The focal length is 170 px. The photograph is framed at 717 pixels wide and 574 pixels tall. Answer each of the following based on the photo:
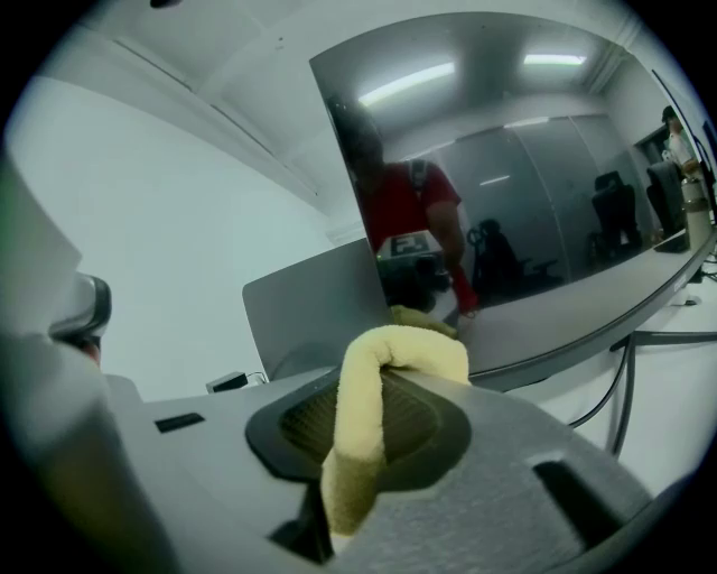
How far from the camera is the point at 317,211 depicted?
3055 millimetres

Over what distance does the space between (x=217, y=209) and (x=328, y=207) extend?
269.9 cm

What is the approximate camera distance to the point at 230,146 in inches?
58.26

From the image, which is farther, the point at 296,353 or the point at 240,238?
the point at 240,238

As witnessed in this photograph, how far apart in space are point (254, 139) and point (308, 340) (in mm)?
3036

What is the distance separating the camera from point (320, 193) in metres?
3.494

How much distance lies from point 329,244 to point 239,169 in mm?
1939

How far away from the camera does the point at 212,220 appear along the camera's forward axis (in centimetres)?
96.8

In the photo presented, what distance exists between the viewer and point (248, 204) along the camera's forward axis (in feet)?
4.498

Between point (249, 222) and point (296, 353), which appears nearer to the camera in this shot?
point (296, 353)

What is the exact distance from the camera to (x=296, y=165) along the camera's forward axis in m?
2.686

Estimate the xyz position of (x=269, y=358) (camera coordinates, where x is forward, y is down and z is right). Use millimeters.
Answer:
(286, 146, -172)

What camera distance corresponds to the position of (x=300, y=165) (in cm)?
272.5

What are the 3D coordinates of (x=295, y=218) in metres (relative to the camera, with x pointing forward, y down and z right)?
(2.179, -0.891, -0.890)

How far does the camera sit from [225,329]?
0.873 m

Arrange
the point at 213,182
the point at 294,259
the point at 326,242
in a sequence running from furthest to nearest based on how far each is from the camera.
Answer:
the point at 326,242 > the point at 294,259 > the point at 213,182

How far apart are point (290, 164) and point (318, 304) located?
3400 mm
